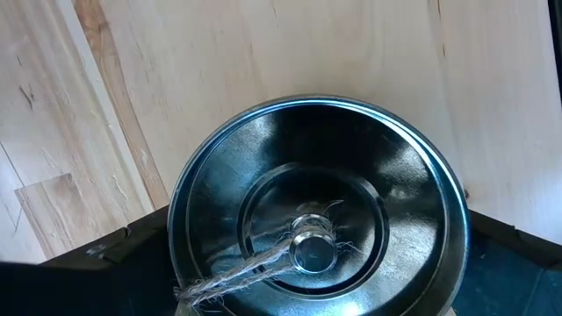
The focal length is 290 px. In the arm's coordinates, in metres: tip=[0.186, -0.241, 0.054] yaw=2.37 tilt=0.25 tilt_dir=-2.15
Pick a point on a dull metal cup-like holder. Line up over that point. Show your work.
Dull metal cup-like holder: at (317, 219)
Going straight down, the gripper lands at: (309, 210)
Gap right in the picture ≈ 0.001 m
Gap up in the picture ≈ 0.006 m, ignoring height (the point only appears below the landing spot because of the viewpoint)
Picture right, in the arm's axes = (cos(yaw), sin(yaw)) = (cos(2.37), sin(2.37)) = (-0.717, 0.697)
Picture up, in the arm's axes = (-sin(yaw), cos(yaw)) = (-0.697, -0.717)
Move = gap right × picture right + gap up × picture up = 0.001 × (-0.717, 0.697) + 0.006 × (-0.697, -0.717) = (-0.005, -0.004) m
Target = tip + move = (0.186, -0.241) + (-0.005, -0.004) = (0.181, -0.245) m
Distance to move = √((-0.005)² + (-0.004)²) = 0.006 m
Lined up already (within 0.02 m)? 0.006 < 0.02, so yes
